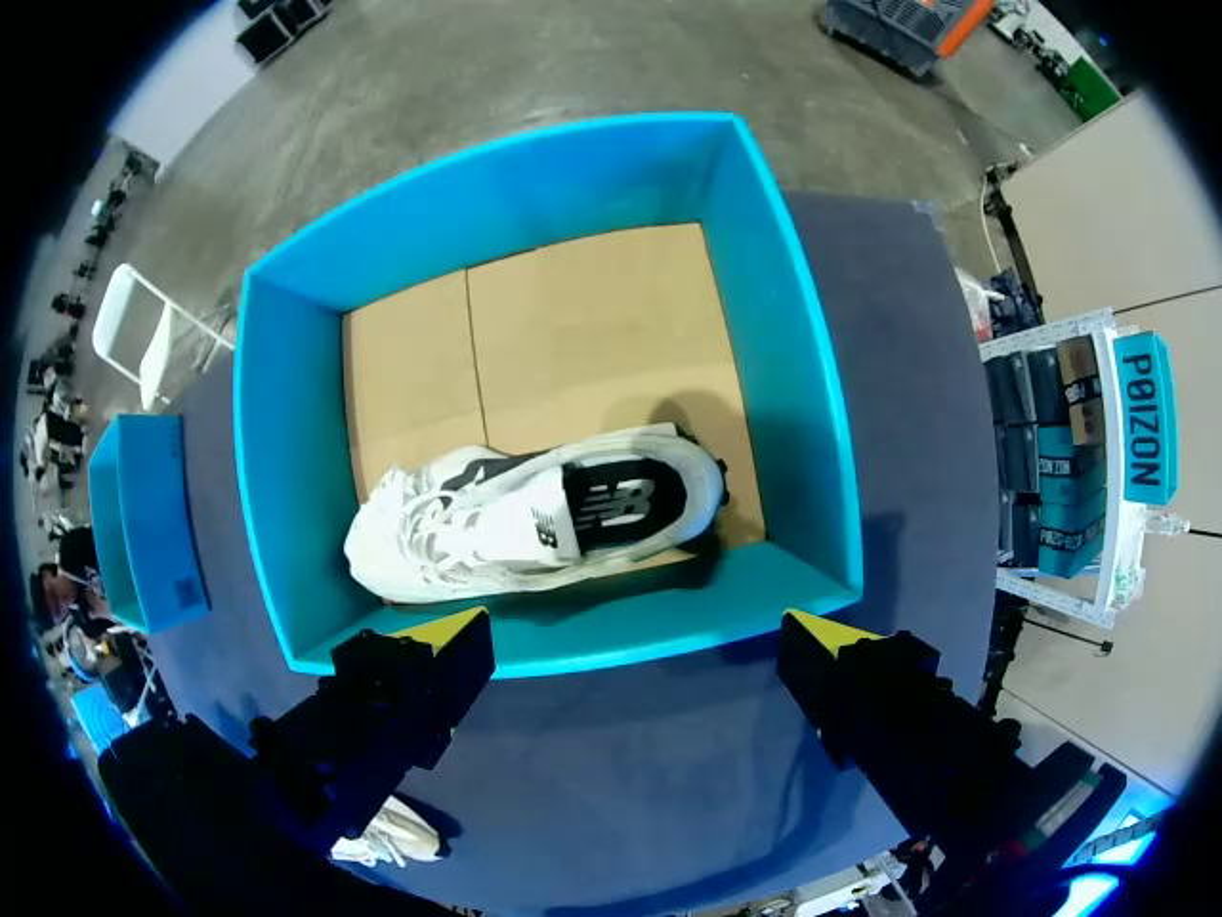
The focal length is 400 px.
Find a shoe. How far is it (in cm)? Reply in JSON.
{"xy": [478, 524], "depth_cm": 22.9}
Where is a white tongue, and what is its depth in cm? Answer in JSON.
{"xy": [524, 526], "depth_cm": 22.2}
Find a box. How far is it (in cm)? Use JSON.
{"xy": [516, 195], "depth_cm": 22.5}
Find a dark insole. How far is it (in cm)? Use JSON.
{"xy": [621, 501], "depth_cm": 27.2}
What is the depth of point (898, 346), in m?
0.33
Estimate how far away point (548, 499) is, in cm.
21.9
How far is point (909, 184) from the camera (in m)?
1.11
